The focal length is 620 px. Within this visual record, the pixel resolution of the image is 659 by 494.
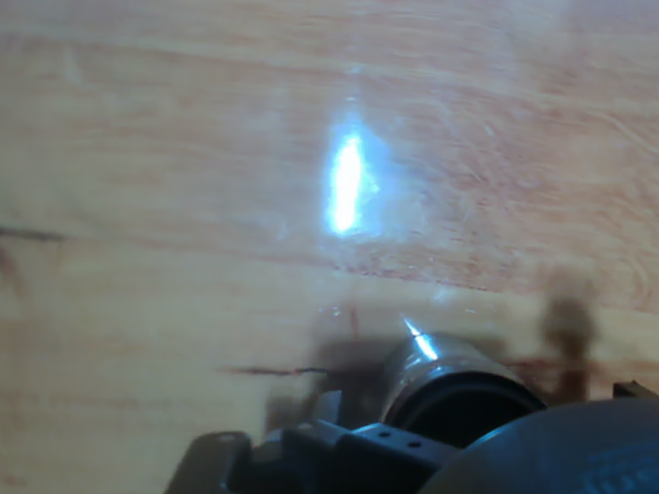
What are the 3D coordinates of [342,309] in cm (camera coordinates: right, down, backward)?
(0.7, 3.2, -32.1)

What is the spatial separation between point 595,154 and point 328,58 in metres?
0.147

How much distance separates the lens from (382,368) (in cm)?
31.9

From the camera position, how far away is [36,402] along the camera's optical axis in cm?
32.7

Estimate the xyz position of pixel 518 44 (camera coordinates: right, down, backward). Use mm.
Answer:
(98, -105, -319)

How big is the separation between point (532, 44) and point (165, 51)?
190 mm

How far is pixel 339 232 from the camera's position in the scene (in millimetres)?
321

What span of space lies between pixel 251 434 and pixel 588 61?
26.0 cm

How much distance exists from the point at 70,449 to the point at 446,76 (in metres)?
0.271

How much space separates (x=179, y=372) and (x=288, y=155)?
0.125 meters

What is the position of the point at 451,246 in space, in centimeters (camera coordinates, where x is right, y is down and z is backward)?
(6.3, 0.0, -31.9)

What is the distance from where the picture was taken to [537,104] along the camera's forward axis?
31.8 centimetres

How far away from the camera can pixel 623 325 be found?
313 millimetres

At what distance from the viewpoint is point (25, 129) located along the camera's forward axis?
329 mm

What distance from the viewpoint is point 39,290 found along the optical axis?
328mm

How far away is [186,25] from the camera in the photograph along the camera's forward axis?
1.071ft

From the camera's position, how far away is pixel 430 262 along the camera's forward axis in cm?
31.9

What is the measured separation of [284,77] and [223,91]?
0.107 ft
